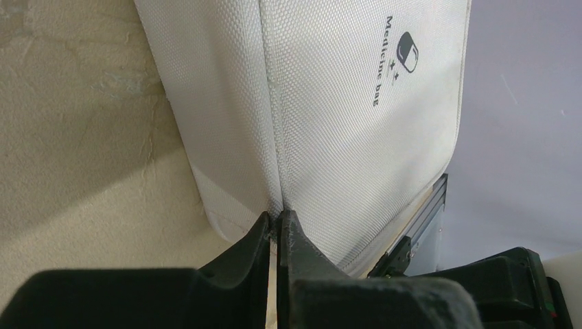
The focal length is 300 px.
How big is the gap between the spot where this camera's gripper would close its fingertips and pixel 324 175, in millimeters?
32

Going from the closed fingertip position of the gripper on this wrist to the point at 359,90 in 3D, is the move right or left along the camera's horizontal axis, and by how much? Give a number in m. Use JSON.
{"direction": "right", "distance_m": 0.043}

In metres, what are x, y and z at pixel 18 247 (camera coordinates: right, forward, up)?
(-0.130, 0.137, -0.037)

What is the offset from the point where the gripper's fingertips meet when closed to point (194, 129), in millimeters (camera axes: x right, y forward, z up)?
(-47, 10, 46)

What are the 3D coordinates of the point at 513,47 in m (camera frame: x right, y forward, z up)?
(0.343, 0.457, 0.188)

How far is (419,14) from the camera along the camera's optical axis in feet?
0.623

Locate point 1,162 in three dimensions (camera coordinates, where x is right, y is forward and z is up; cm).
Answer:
(-12.7, 12.7, 0.2)

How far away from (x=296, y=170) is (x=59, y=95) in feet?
0.380

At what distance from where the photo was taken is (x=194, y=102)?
5.76 inches

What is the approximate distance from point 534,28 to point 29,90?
0.584 metres

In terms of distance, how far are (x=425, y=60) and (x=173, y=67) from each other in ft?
0.559

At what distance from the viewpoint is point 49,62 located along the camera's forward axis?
13.0 centimetres

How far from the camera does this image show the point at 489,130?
54.0 centimetres

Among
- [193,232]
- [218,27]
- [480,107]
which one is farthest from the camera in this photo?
[480,107]

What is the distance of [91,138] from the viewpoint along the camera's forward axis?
14.9cm

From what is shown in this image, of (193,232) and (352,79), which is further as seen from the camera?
(193,232)

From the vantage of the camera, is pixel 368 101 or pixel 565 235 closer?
pixel 368 101

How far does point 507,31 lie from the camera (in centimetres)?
45.3

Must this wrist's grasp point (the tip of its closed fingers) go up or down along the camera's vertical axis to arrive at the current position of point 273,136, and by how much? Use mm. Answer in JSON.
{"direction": "up", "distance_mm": 39}

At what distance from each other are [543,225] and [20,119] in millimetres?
737

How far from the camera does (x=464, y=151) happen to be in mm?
592

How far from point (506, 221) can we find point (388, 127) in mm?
563

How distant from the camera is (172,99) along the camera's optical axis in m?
0.162

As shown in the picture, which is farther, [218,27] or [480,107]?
[480,107]

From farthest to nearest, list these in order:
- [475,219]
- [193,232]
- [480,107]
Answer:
[475,219], [480,107], [193,232]

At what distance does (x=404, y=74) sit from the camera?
7.64 inches

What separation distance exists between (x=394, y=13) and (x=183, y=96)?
0.128m
